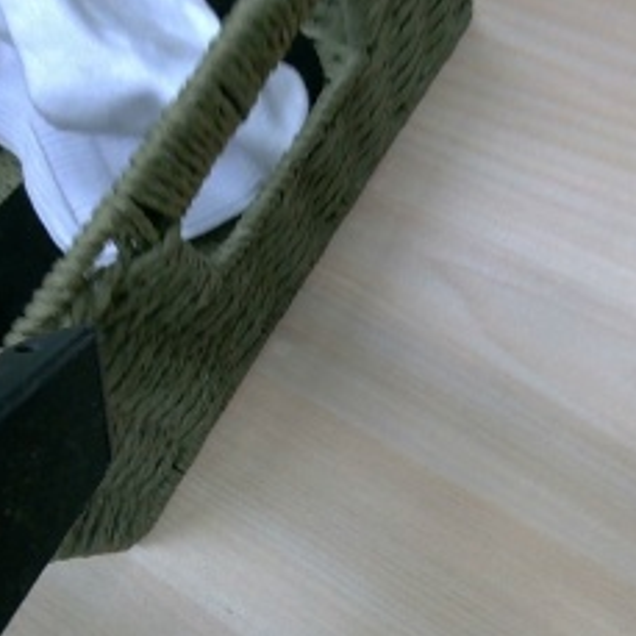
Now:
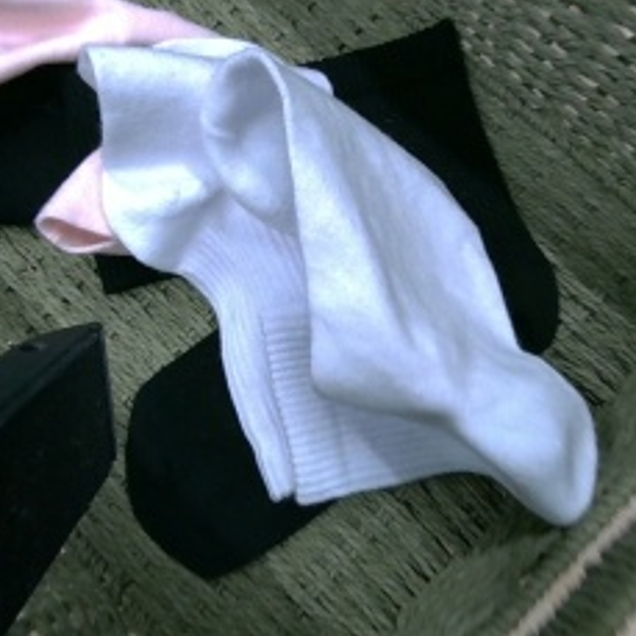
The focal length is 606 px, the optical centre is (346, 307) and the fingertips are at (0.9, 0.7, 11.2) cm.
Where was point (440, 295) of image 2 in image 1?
[154, 30]
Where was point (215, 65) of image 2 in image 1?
out of view
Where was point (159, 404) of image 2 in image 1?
out of view
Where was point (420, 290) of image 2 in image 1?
[125, 19]
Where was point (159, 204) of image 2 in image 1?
out of view
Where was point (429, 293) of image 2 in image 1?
[137, 23]
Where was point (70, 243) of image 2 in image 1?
out of view
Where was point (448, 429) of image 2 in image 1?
[154, 101]
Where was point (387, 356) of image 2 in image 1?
[80, 54]
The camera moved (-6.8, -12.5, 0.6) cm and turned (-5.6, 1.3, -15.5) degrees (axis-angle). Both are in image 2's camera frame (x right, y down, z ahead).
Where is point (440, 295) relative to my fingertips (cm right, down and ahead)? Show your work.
Match in image 1: (154, 30)
Lens distortion: small
Without the rotation = (154, 30) rotated by (5.6, -1.3, 15.5) degrees = (222, -93)
Shift in y = -93 - 295 = -388 px
Pixels from centre = -93 - 307 = -400 px
Depth = (focal length · move down - pixels from centre · move ahead) / shift = (606 · (-12.5) - (-400) · 0.6) / (-388) = (-7575 - (-240)) / (-388) = -7335 / (-388) = 18.9 cm
Right of the camera = (x - centre x) · depth / focal length = (440 - 346) · 18.9 / 606 = 2.9 cm
Down from the camera = (y - centre y) · depth / focal length = (295 - 307) · 18.9 / 606 = -0.4 cm
Offset = (right, down, depth) - fingertips = (2.9, -0.4, 18.9) - (0.9, 0.7, 11.2) = (2.0, -1.1, 7.7) cm
Between the fingers? no
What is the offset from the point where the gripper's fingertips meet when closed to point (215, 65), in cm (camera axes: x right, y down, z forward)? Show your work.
Match in image 1: out of view, so can't triangulate
Depth ≈ 19.6 cm
Right of the camera = (x - centre x) · depth / focal length = (215 - 346) · 19.6 / 606 = -4.2 cm
Down from the camera = (y - centre y) · depth / focal length = (65 - 307) · 19.6 / 606 = -7.8 cm
Offset = (right, down, depth) - fingertips = (-4.2, -7.8, 19.6) - (0.9, 0.7, 11.2) = (-5.1, -8.5, 8.4) cm
Between the fingers? no
